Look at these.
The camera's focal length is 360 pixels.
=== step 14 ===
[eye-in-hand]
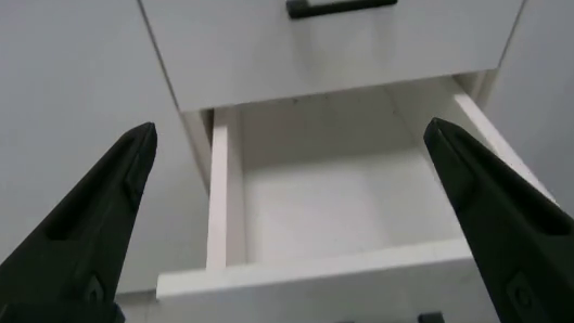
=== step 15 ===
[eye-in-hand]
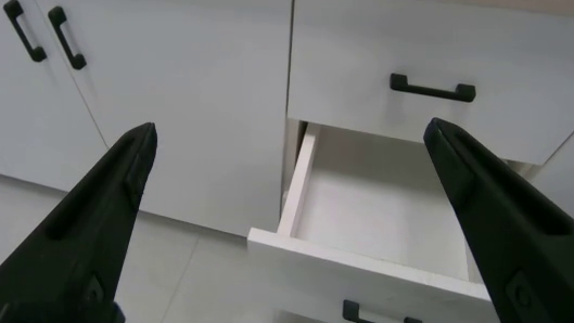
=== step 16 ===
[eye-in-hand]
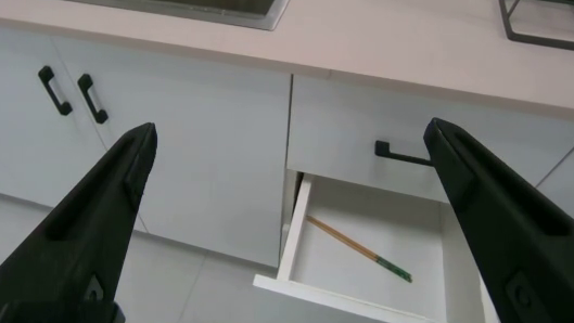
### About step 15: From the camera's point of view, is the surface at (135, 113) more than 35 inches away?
no

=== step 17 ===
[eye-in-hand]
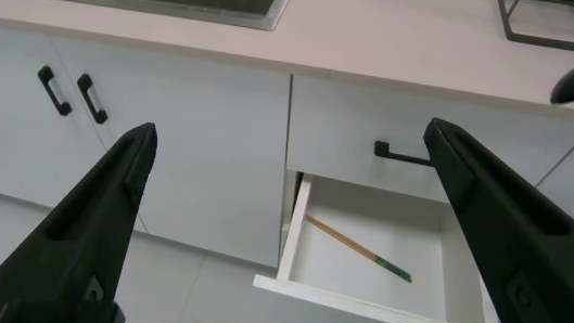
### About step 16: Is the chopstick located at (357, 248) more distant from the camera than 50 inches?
no

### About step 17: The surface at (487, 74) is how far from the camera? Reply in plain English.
18.2 inches from the camera.

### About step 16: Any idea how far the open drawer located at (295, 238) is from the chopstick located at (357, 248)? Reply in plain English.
Approximately 7.8 inches.

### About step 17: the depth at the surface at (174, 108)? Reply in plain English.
It's 23.2 inches away.

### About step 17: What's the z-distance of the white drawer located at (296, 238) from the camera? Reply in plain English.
Maybe 24.0 inches.

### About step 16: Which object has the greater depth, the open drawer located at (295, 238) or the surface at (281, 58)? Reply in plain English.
The open drawer located at (295, 238) is the farther one.

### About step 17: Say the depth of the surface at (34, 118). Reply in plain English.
Close to 28.0 inches.

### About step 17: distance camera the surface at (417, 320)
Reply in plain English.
Somewhere near 19.7 inches.

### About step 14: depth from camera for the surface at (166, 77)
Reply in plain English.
Depth: 15.2 inches.

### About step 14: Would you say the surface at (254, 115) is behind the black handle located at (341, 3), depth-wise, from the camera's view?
yes

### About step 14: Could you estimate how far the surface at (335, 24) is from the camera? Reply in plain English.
Maybe 14.4 inches.

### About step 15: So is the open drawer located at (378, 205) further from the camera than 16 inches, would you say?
yes

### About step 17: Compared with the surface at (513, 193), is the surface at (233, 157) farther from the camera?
yes

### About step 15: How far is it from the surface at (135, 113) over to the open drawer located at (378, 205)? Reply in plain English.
approx 19.1 inches

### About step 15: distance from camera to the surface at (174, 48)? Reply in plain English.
20.2 inches from the camera.

